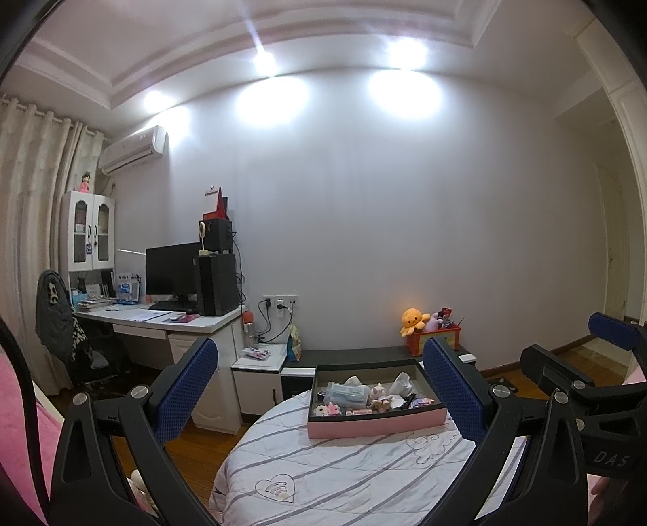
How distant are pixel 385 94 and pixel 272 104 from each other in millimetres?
874

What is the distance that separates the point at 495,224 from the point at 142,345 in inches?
123.62

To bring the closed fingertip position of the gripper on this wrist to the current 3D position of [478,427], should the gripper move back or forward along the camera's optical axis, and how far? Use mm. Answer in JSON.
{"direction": "back", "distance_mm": 72}

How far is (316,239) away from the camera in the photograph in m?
1.590

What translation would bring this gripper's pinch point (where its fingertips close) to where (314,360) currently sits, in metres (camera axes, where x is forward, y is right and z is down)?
(1.306, -0.017, 0.534)

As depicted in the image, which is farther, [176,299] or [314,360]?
[176,299]

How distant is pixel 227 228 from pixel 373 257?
3.086 feet

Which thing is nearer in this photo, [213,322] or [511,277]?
[213,322]

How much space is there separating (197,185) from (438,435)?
197.3cm

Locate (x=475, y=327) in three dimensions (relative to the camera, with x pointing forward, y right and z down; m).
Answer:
(1.513, 1.147, 0.443)

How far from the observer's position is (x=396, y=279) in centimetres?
155.4

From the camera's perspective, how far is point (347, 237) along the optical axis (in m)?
1.572

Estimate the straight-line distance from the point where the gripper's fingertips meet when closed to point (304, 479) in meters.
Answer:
0.335

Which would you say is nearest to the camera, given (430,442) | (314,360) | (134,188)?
(430,442)

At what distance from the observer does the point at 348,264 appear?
62.09 inches

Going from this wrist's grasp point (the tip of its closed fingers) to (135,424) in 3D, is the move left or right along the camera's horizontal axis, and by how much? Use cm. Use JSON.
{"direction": "left", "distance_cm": 5.6}

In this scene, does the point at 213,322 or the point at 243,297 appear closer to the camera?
the point at 213,322

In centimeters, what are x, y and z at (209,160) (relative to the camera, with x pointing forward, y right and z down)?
(165.4, -82.6, -80.7)

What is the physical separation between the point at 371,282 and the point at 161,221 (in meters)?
1.680

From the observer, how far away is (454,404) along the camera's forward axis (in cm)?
7.7

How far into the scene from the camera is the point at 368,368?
0.608 meters

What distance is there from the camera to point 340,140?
156.1 centimetres

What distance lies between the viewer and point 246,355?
1.425m

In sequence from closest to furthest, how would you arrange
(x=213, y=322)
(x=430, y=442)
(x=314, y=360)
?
(x=430, y=442), (x=213, y=322), (x=314, y=360)

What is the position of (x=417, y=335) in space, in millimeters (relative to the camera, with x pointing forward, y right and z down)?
(1355, 591, 406)

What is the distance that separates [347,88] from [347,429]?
203.3cm

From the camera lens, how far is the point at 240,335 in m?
1.482
